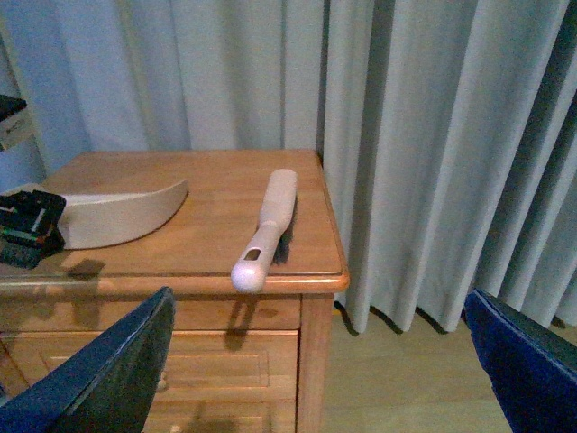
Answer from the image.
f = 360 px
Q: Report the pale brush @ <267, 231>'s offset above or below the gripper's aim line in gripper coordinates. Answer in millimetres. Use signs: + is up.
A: -108
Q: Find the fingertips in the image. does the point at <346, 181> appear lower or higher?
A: higher
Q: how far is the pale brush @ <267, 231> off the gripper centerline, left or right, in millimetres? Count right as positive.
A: -28
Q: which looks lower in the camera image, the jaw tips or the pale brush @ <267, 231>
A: the jaw tips
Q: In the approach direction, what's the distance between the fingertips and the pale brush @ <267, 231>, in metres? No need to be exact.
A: 0.21
